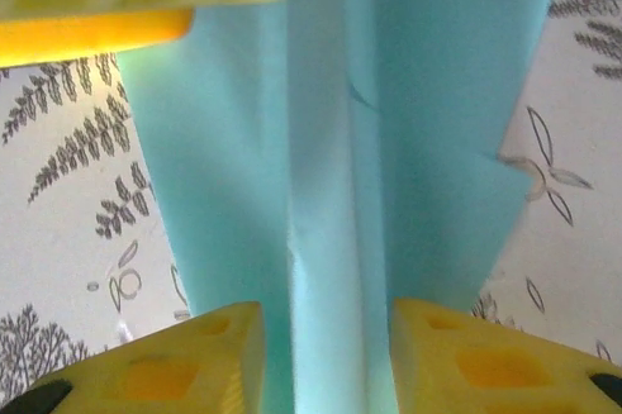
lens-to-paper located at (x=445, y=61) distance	10.1 centimeters
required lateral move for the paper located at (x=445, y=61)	right
